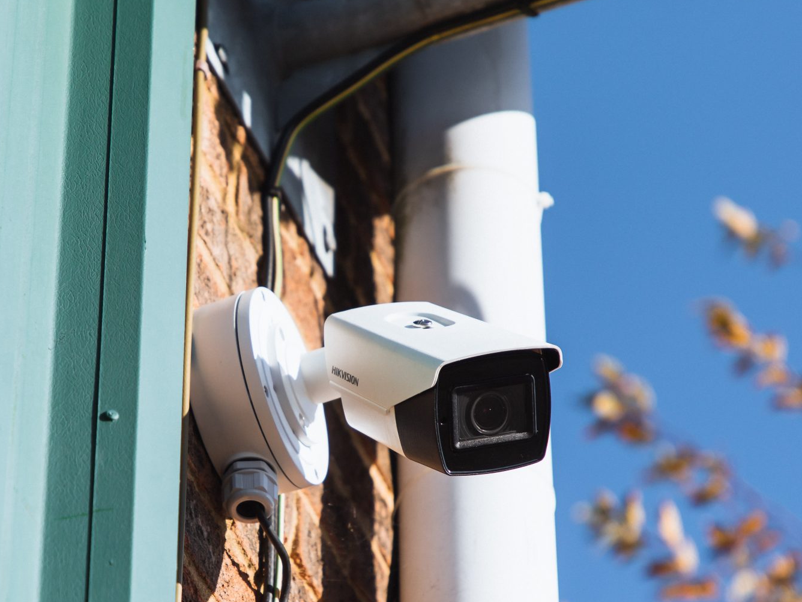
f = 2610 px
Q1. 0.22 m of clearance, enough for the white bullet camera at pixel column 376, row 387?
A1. Yes.

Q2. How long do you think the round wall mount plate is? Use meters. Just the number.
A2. 0.13

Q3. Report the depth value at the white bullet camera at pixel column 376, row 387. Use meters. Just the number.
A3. 1.64

